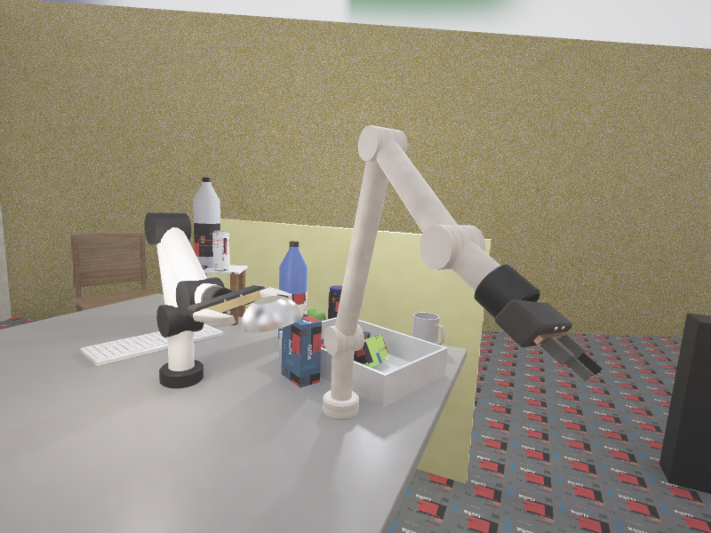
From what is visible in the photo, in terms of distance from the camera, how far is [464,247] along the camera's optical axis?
515mm

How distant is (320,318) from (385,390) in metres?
0.51

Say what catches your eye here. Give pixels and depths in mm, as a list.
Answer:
- bowl [270, 314]: 641 mm
- mug [427, 327]: 1239 mm
- box [373, 352]: 1095 mm

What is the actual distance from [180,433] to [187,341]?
239mm

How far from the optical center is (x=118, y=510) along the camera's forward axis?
22.73 inches

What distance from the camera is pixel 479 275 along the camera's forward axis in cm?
49.5

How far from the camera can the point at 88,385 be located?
93.4cm

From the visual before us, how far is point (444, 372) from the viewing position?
108.1 cm

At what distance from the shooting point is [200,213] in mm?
1388

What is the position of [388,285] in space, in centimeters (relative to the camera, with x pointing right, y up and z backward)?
(13.8, -7.9, -169.3)

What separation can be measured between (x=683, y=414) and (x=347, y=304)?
1.71 metres

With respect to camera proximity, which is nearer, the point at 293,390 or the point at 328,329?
the point at 328,329

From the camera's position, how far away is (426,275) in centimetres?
162.5

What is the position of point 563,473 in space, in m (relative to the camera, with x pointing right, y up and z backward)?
(0.900, -0.897, -1.765)

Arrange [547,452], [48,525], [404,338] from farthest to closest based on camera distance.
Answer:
[547,452], [404,338], [48,525]

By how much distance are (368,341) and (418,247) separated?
24.85 inches

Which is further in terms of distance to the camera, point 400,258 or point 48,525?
point 400,258

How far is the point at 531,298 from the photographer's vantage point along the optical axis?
46.7cm
